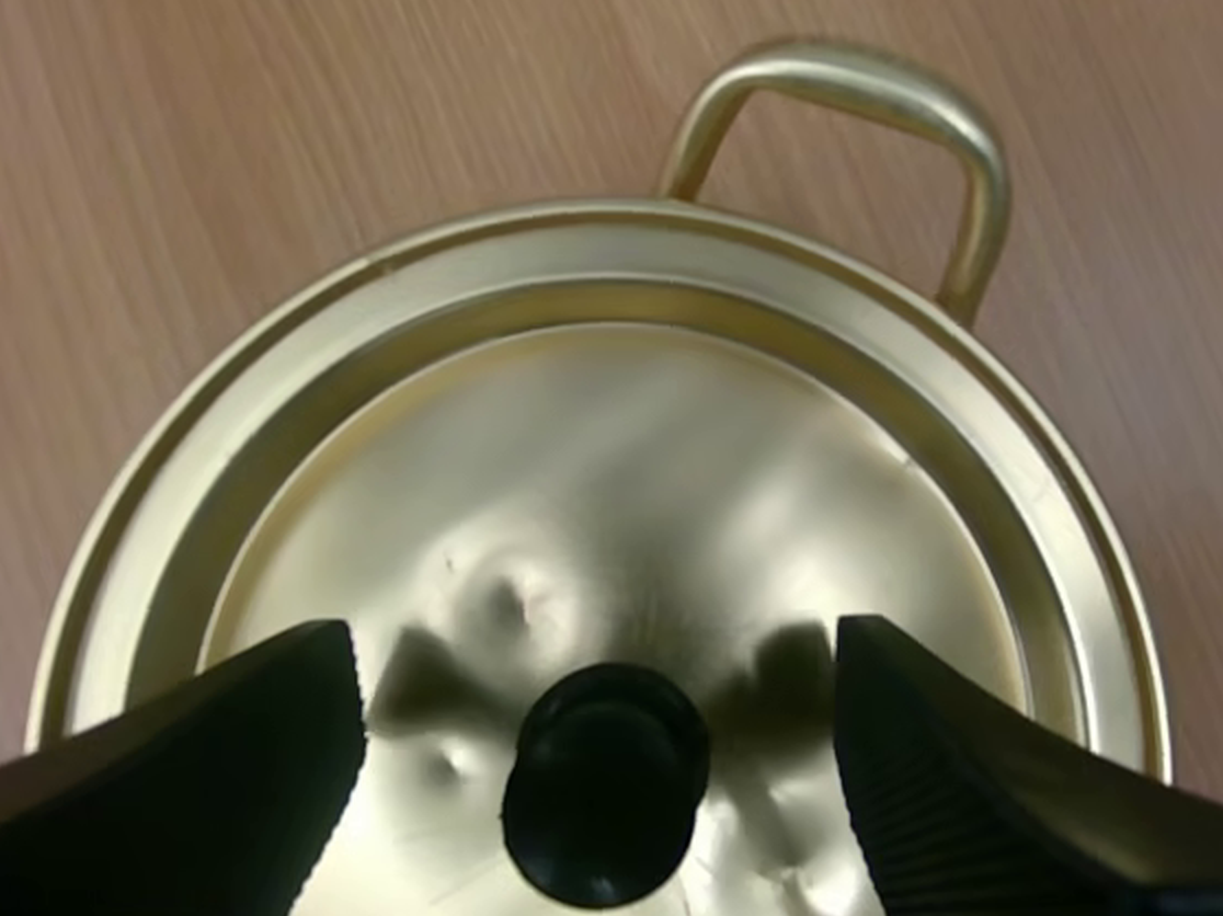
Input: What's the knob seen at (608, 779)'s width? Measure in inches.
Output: about 0.9 in
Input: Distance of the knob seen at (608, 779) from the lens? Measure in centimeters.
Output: about 10.5 cm
